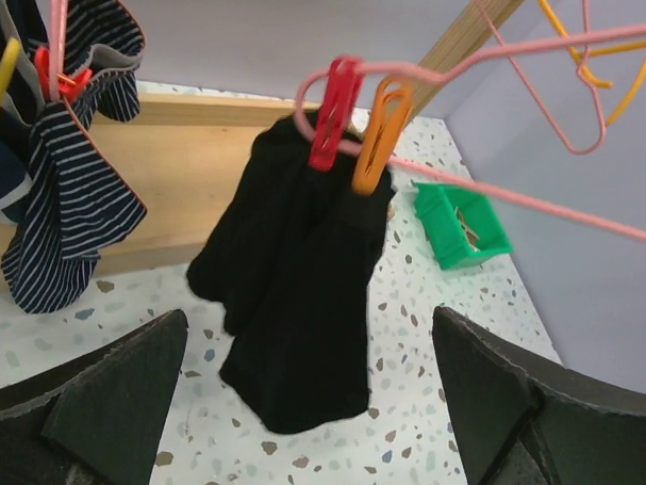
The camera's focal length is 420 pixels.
- camera-to-point at (345, 168) distance: 0.225m.
- more distant of the point at (384, 15) / the point at (478, 154): The point at (478, 154).
- direct distance the point at (384, 15)–the point at (292, 79): 0.189m.
- the point at (478, 154) to the point at (558, 295) dist: 0.351m.
- true distance the point at (404, 422) to the point at (345, 168): 0.468m.
